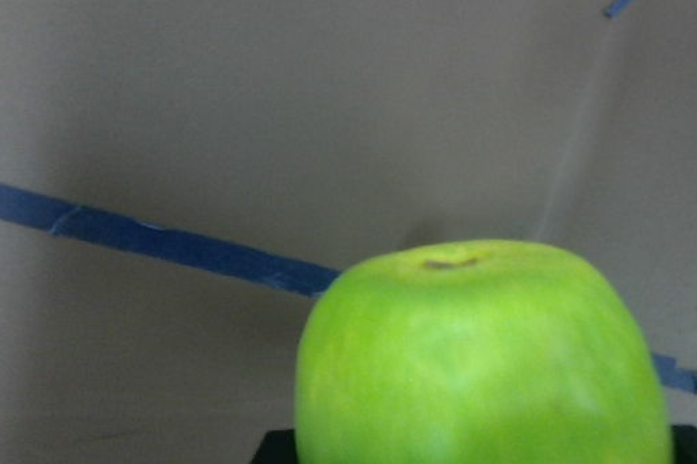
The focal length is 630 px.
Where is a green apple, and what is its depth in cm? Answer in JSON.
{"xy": [481, 402], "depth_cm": 13.3}
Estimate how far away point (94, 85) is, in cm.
17.3
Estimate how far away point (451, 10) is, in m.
0.180
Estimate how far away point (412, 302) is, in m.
0.149
